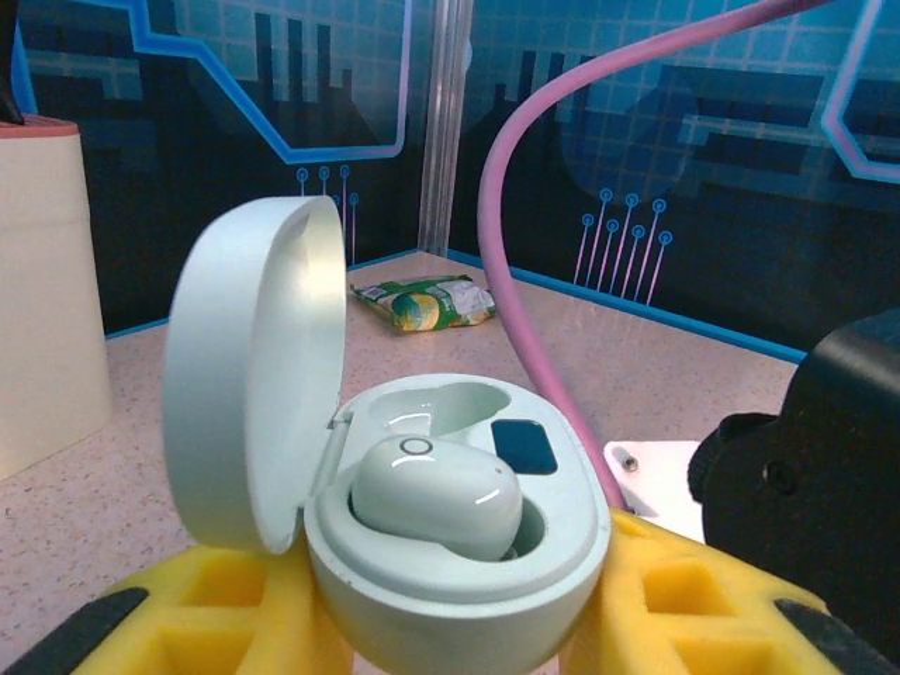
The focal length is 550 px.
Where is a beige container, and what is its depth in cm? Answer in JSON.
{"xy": [49, 280], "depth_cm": 31.6}
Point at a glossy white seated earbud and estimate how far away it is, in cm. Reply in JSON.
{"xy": [433, 492], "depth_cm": 6.3}
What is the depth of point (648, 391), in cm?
51.8
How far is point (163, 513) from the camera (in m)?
0.32
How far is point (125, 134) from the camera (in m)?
0.50
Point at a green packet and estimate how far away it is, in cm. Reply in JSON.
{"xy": [422, 303], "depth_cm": 58.9}
